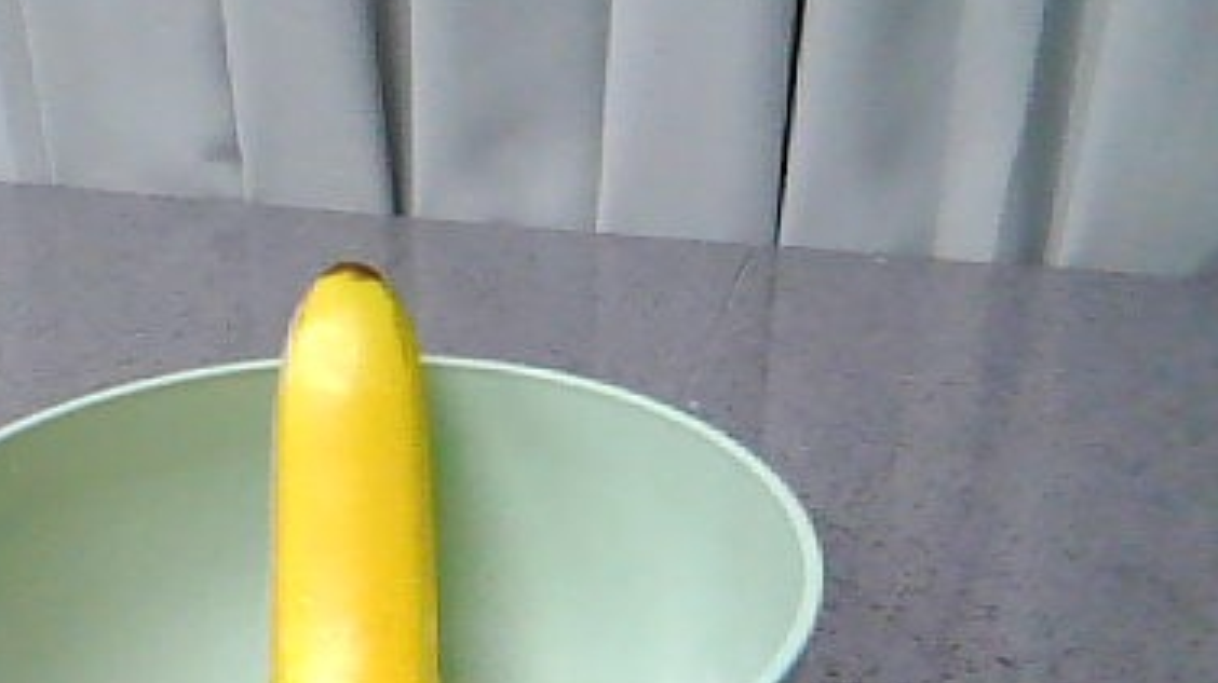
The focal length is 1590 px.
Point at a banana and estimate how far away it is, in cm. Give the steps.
Position in the image: (357, 577)
Endpoints: (273, 547), (435, 547)
Size in the image = 435 - 273 = 162 px
Real size ≈ 3.8 cm
Distance = focal length · real size / size in the image = 1590 · 3.8 / 162 = 37.3 cm
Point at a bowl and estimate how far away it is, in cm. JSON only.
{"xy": [46, 610], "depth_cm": 38.6}
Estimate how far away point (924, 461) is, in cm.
57.8
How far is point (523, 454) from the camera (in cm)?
41.1
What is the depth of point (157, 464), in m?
0.407
